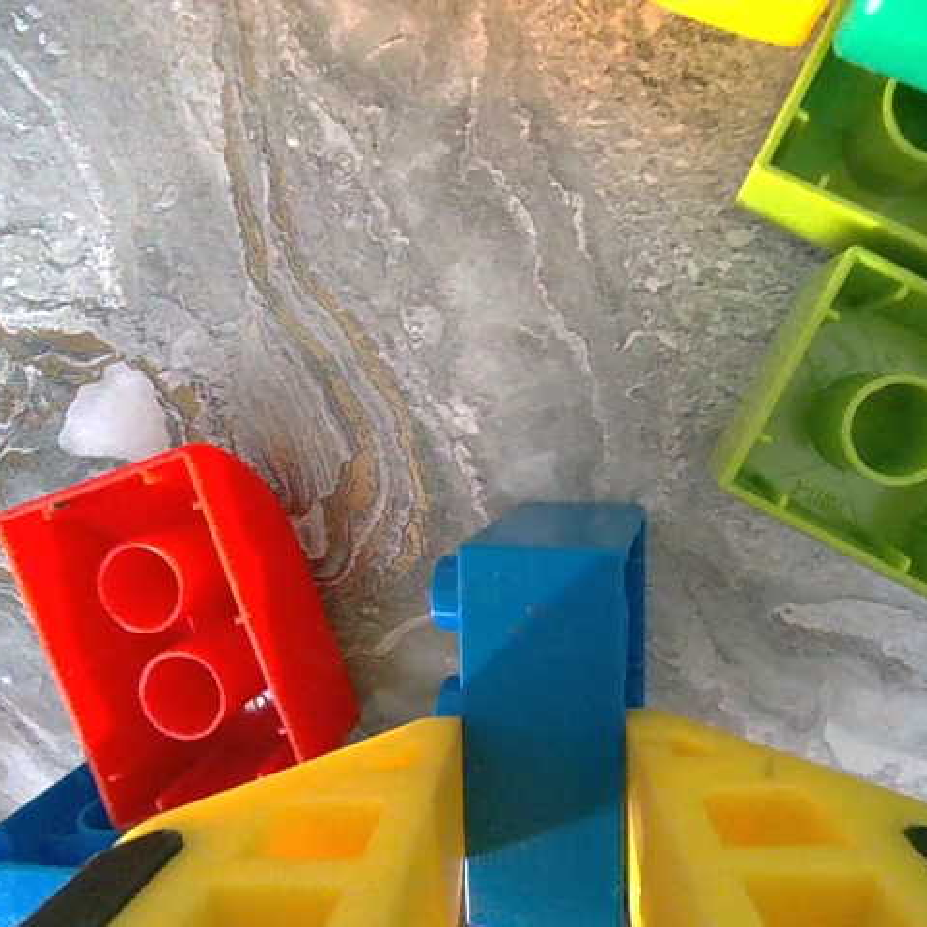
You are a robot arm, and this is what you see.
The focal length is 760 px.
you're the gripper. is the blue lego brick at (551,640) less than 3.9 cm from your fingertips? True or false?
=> True.
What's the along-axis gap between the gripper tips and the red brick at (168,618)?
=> Around 1.4 cm to go.
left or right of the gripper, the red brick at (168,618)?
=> Left.
